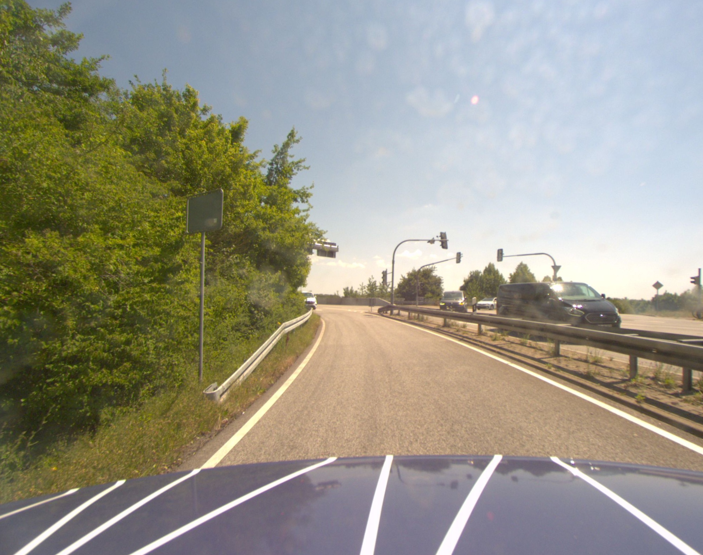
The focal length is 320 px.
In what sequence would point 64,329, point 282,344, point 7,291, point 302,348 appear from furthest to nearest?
point 302,348 → point 282,344 → point 64,329 → point 7,291

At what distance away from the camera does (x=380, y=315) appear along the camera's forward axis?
2405 cm

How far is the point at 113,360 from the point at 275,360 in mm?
3636

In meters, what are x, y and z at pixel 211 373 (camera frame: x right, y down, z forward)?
(-2.75, 1.94, 6.74)

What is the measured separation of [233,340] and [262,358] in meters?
2.83

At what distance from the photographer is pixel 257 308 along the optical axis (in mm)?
10996

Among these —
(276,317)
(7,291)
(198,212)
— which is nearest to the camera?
(7,291)

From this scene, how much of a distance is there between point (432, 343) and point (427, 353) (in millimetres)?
1575

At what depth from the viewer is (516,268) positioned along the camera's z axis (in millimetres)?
52819

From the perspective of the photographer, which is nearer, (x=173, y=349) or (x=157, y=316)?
(x=157, y=316)

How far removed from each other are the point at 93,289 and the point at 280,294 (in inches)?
414

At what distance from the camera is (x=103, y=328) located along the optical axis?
180 inches

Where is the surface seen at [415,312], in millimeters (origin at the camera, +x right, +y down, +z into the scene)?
(3563, 1898, 16993)

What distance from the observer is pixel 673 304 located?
67293mm

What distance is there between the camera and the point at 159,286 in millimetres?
5305

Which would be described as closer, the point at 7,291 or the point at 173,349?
the point at 7,291

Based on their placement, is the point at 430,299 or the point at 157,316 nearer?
the point at 157,316

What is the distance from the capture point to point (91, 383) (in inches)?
166

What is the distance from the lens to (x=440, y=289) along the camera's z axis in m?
51.2

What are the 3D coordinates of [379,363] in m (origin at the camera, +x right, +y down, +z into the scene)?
(0.73, 2.08, 7.67)

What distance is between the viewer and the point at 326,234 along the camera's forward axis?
1718 cm

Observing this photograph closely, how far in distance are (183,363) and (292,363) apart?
7.80ft

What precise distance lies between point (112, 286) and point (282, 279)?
32.1ft
